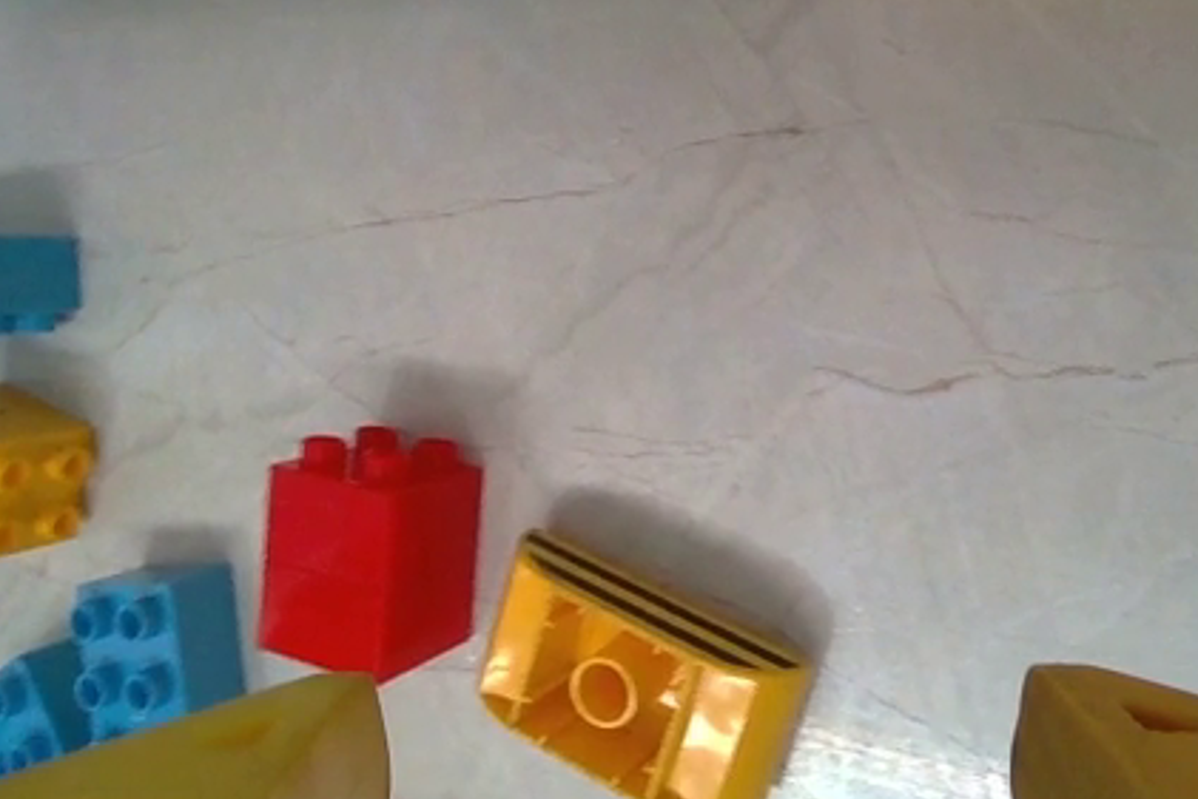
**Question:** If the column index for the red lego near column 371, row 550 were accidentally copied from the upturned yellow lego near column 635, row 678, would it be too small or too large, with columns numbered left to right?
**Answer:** too large

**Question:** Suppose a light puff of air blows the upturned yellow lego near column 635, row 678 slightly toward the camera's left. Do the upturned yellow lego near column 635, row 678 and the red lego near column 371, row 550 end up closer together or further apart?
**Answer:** closer together

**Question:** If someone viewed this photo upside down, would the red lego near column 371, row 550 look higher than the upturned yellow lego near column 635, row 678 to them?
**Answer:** no

